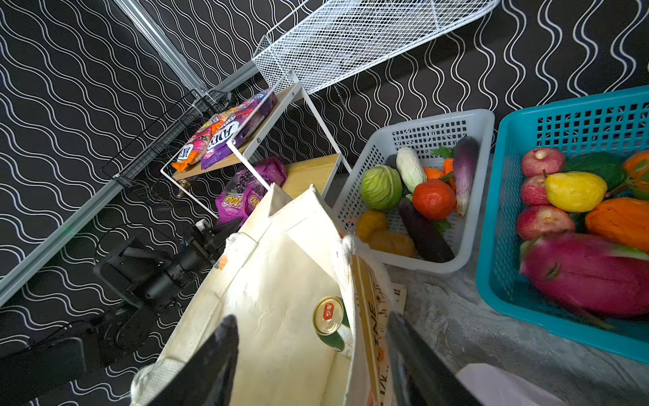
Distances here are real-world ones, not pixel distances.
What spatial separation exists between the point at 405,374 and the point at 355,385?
9.2 cm

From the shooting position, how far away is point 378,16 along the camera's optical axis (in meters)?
0.32

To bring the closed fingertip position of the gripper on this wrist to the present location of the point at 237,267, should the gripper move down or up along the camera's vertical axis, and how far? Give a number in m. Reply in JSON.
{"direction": "down", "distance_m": 0.040}

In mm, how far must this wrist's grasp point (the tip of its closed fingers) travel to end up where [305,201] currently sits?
183

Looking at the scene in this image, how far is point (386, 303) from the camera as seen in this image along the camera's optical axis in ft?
0.85

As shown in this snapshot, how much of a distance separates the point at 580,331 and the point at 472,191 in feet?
0.62

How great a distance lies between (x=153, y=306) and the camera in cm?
37.9

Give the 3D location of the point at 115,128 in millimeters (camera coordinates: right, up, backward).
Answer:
(-517, 168, -594)

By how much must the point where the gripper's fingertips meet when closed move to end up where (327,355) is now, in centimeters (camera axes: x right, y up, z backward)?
(2.7, -20.4, -29.5)

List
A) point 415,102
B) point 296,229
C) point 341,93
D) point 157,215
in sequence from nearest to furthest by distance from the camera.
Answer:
point 296,229 → point 415,102 → point 341,93 → point 157,215

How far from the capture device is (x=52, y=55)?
0.51m

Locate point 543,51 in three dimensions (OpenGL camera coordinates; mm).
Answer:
(387, 229, -380)

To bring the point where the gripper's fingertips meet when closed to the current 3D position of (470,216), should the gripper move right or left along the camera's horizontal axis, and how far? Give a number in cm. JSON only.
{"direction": "right", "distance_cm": 23.1}

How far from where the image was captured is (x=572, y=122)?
0.37 meters

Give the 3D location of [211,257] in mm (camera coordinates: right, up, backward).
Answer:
(-192, -106, -428)

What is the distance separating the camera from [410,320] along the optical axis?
386 millimetres

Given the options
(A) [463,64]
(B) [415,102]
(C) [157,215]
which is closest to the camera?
(A) [463,64]

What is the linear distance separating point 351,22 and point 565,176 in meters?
0.36

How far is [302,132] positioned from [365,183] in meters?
0.34

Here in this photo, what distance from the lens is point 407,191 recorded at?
1.712 feet

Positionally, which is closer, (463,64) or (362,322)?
(362,322)

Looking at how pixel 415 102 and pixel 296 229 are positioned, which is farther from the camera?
pixel 415 102

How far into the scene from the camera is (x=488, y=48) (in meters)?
0.41

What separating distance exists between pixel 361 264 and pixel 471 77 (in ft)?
1.48

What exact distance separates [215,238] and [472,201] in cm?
44.5

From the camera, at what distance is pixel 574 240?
26.7 centimetres
